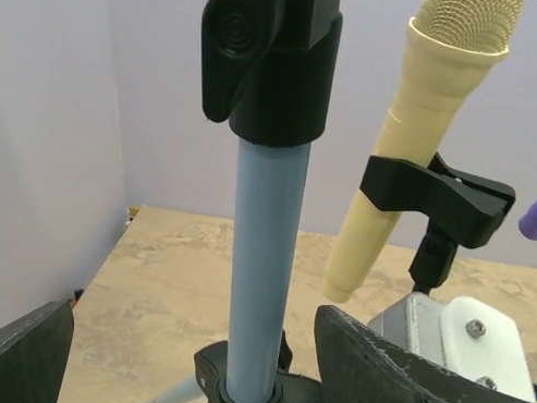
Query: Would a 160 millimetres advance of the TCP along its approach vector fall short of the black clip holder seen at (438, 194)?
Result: No
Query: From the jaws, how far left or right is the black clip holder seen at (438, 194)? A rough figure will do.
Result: Right: 134 millimetres
